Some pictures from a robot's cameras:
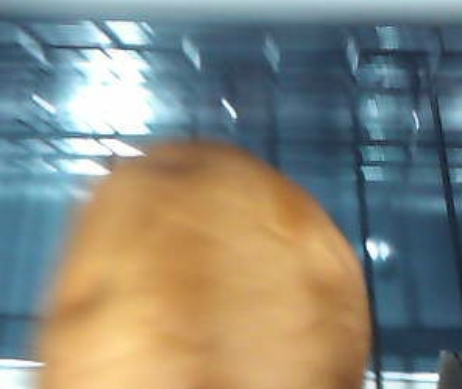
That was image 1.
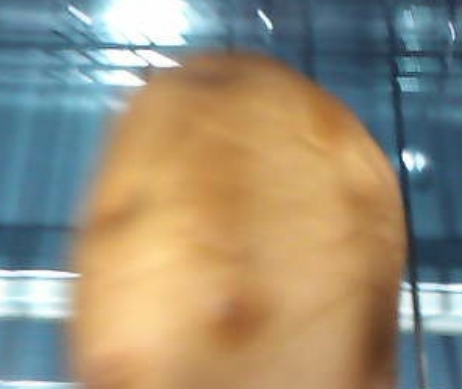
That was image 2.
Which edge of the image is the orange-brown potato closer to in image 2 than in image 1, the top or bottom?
top
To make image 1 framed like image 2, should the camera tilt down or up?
down
